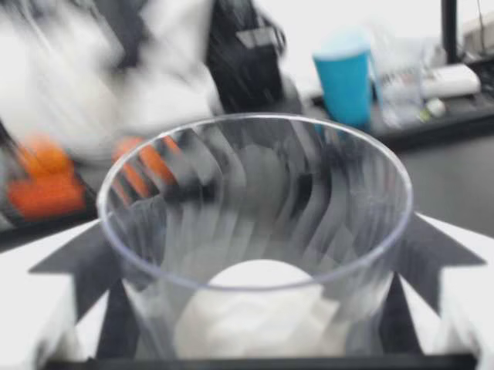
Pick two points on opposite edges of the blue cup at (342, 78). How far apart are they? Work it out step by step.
Actual span ≈ 6.9 cm
Endpoints: (319, 79), (368, 78)
Span in the image = sqrt((368 - 319)^2 + (79 - 78)^2) = 49 px
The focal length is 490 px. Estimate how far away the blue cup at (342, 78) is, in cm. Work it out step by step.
Distance from the camera = focal length * actual span / span in the image = 490 * 6.9 / 49 = 69.0 cm
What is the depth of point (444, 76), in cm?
73.4
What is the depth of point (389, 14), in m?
0.831
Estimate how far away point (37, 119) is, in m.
0.807
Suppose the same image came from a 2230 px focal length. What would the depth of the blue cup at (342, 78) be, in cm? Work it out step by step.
Distance from the camera = focal length * actual span / span in the image = 2230 * 6.9 / 49 = 314.0 cm
